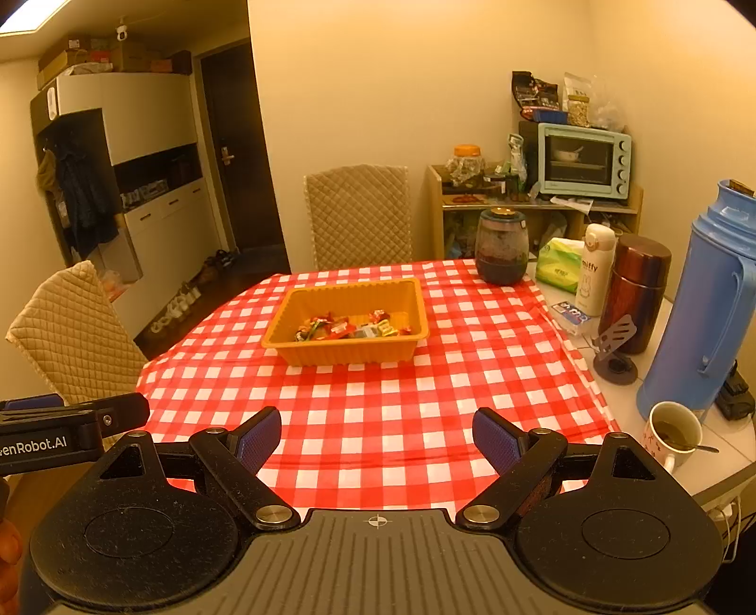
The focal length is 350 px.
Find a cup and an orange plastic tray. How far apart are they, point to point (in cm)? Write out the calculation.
Cup: pixel (673, 424), depth ~ 34.7 cm
Orange plastic tray: pixel (400, 297), depth ~ 72.6 cm
Gap across the image ~ 41.1 cm
Depth gap = 72.6 - 34.7 = 37.9 cm
Distance = sqrt(gap across the image**2 + depth gap**2) = sqrt(41.1**2 + 37.9**2) = 55.9 cm
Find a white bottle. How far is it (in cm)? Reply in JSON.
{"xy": [599, 238], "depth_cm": 56.5}
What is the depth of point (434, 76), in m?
1.286
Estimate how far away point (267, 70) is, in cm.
128.1
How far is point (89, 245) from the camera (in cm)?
176.8
